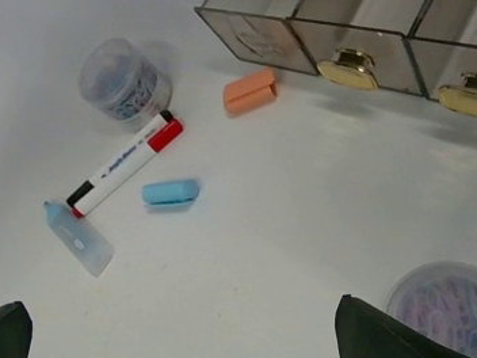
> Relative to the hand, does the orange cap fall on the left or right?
right
